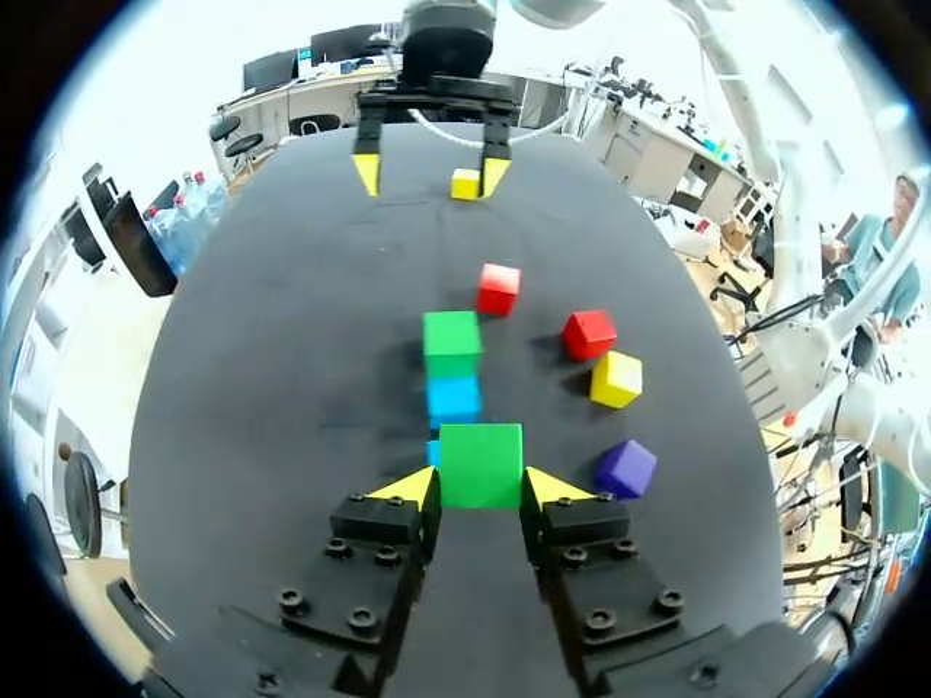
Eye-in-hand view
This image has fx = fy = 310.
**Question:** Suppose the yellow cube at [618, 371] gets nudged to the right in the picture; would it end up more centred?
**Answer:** no

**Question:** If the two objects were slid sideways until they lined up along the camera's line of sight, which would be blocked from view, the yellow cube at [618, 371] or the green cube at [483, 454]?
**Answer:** the yellow cube

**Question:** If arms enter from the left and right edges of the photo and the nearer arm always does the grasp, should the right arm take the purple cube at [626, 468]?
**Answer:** yes

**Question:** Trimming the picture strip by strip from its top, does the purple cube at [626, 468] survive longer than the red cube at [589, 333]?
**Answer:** yes

